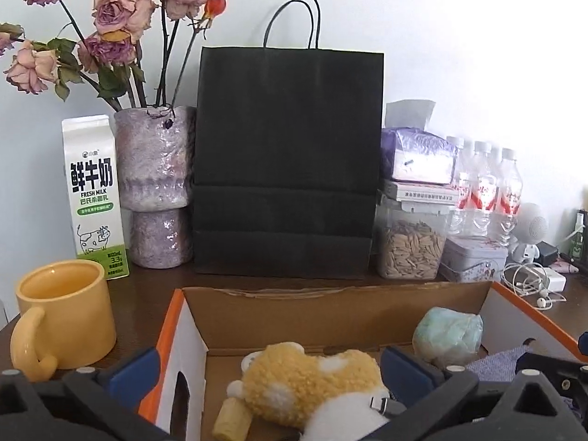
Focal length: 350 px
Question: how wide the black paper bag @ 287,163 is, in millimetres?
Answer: Roughly 255 millimetres.

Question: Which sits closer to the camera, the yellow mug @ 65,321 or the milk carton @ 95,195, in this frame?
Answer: The yellow mug is closest.

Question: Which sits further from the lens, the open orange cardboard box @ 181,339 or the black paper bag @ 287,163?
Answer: That's the black paper bag.

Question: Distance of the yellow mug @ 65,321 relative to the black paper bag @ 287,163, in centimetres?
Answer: Somewhere around 33.2 centimetres.

